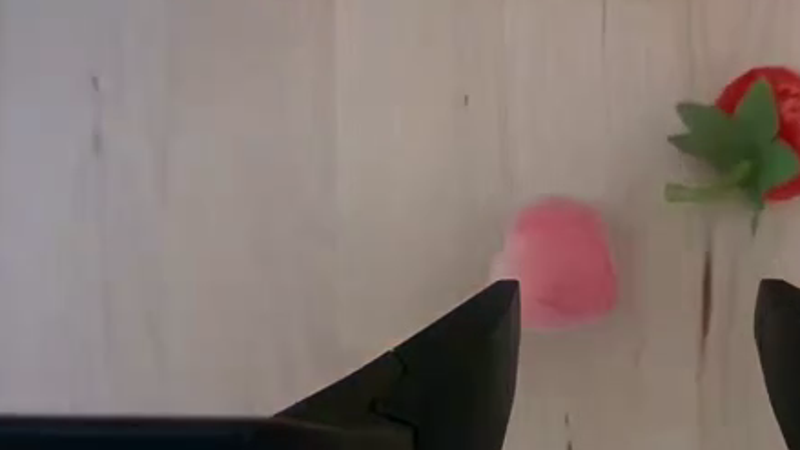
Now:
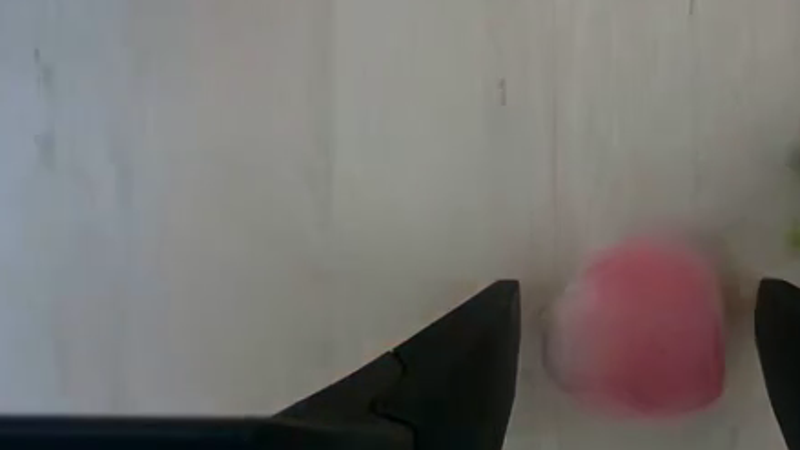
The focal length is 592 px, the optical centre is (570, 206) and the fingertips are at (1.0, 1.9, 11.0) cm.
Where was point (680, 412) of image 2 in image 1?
[591, 316]
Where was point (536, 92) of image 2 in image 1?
[490, 97]
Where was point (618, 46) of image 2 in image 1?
[549, 62]
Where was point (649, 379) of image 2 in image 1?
[565, 297]
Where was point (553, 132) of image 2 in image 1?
[502, 126]
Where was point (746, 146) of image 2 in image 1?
[638, 131]
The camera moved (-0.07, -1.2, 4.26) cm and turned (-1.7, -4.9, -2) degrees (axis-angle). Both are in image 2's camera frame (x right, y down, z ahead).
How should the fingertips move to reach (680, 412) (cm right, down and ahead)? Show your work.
Match in image 1: (591, 316)
Lens distortion: small
Corrected for the turn = (591, 316) rotated by (1.7, 4.9, 2) degrees = (638, 300)
Parallax in y = 300 - 412 = -112 px
Pixels from centre = 300 - 206 = 94 px
Depth = (focal length · move down - pixels from centre · move ahead) / parallax = (592 · (-1.2) - 94 · 4.26) / (-112) = (-710.4 - 400.44) / (-112) = -1110.84 / (-112) = 9.9 cm
Right of the camera = (x - centre x) · depth / focal length = (680 - 570) · 9.9 / 592 = 1.8 cm
Down from the camera = (y - centre y) · depth / focal length = (412 - 206) · 9.9 / 592 = 3.4 cm
Offset = (right, down, depth) - fingertips = (1.8, 3.4, 9.9) - (1.0, 1.9, 11.0) = (0.8, 1.5, -1.1) cm
Between the fingers? maybe
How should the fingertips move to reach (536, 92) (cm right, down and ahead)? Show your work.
Match in image 1: (490, 97)
Lens distortion: small
Corrected for the turn = (490, 97) rotated by (1.7, 4.9, 2) degrees = (545, 78)
Parallax in y = 78 - 92 = -14 px
Pixels from centre = 78 - 206 = -128 px
Depth = (focal length · move down - pixels from centre · move ahead) / parallax = (592 · (-1.2) - (-128) · 4.26) / (-14) = (-710.4 - (-545.28)) / (-14) = -165.12 / (-14) = 11.8 cm
Right of the camera = (x - centre x) · depth / focal length = (536 - 570) · 11.8 / 592 = -0.7 cm
Down from the camera = (y - centre y) · depth / focal length = (92 - 206) · 11.8 / 592 = -2.3 cm
Offset = (right, down, depth) - fingertips = (-0.7, -2.3, 11.8) - (1.0, 1.9, 11.0) = (-1.7, -4.2, 0.8) cm
Between the fingers? no
